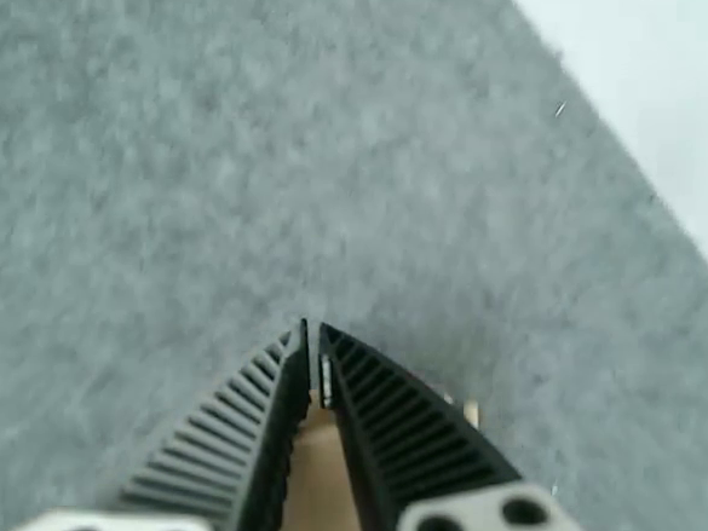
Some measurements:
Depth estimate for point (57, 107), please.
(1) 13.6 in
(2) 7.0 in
2
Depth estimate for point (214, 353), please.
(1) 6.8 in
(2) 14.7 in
1
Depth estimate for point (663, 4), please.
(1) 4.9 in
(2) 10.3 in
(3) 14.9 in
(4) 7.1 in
2
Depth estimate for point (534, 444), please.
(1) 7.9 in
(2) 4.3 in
1
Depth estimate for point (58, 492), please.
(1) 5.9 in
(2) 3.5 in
1
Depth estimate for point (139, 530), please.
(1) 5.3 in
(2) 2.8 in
2
